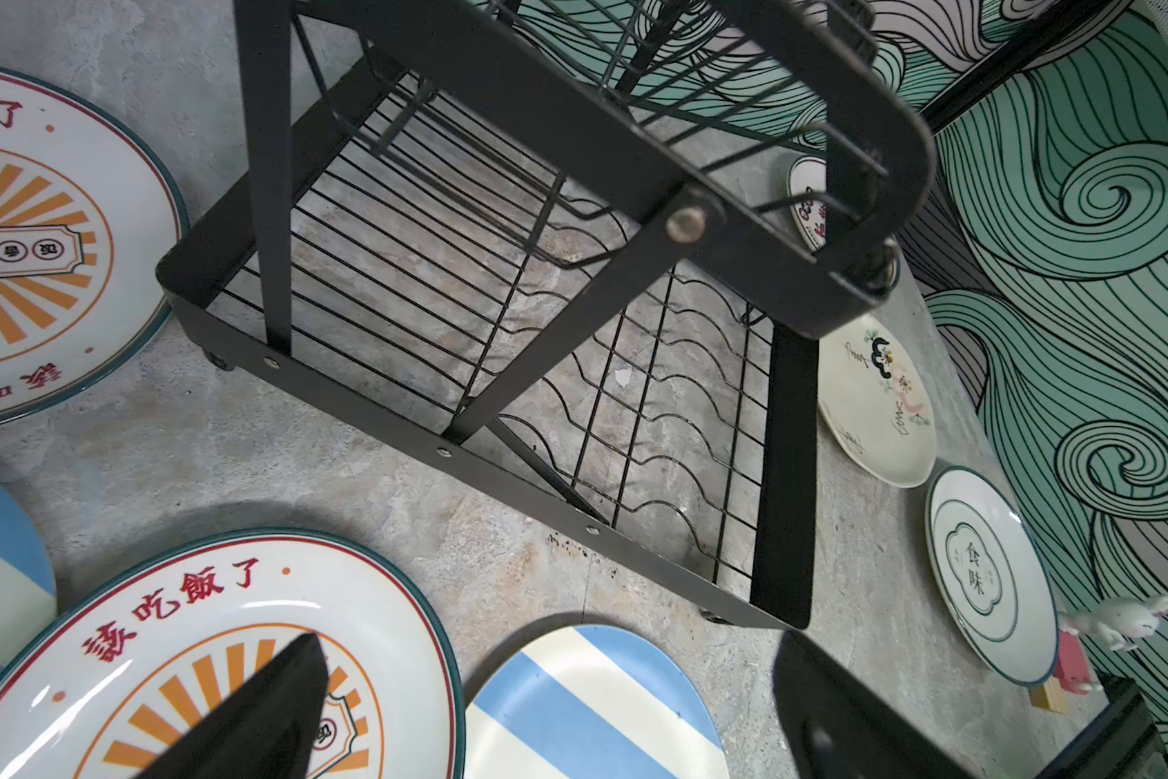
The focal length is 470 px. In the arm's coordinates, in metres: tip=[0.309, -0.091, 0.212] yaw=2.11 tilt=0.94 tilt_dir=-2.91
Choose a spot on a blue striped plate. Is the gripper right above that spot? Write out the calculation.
Blue striped plate: at (589, 710)
Going straight down, the gripper lands at: (411, 624)
Error right in the picture ≈ 0.116 m
Error up in the picture ≈ -0.048 m
Picture right, in the arm's axes = (cos(yaw), sin(yaw)) = (cos(2.11), sin(2.11)) = (-0.513, 0.858)
Picture up, in the arm's axes = (-sin(yaw), cos(yaw)) = (-0.858, -0.513)
Move = error right × picture right + error up × picture up = 0.116 × (-0.513, 0.858) + (-0.048) × (-0.858, -0.513) = (-0.018, 0.124) m
Target = tip + move = (0.309, -0.091) + (-0.018, 0.124) = (0.291, 0.033) m
Distance to move = √((-0.018)² + 0.124²) = 0.125 m
Lined up (within 0.02 m)? 0.125 ≥ 0.02, so no
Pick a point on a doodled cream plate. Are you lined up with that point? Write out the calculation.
Doodled cream plate: at (41, 219)
Going straight down, the gripper lands at: (411, 624)
Error right in the picture ≈ -0.218 m
Error up in the picture ≈ 0.193 m
Picture right, in the arm's axes = (cos(yaw), sin(yaw)) = (cos(2.11), sin(2.11)) = (-0.513, 0.858)
Picture up, in the arm's axes = (-sin(yaw), cos(yaw)) = (-0.858, -0.513)
Move = error right × picture right + error up × picture up = -0.218 × (-0.513, 0.858) + 0.193 × (-0.858, -0.513) = (-0.054, -0.286) m
Target = tip + move = (0.309, -0.091) + (-0.054, -0.286) = (0.255, -0.377) m
Distance to move = √((-0.054)² + (-0.286)²) = 0.291 m
Lined up (within 0.02 m)? 0.291 ≥ 0.02, so no
